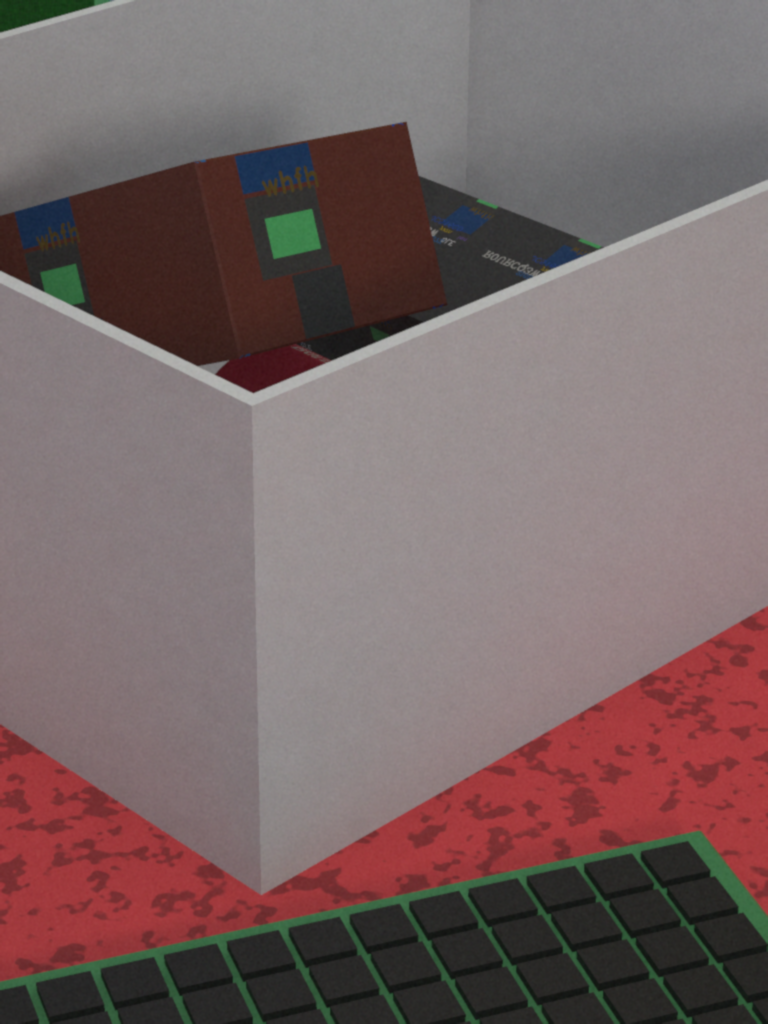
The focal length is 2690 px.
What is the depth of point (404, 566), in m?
0.83
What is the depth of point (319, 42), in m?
1.14
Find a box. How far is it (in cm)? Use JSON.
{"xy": [241, 247], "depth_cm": 88.2}
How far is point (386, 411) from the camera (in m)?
0.79
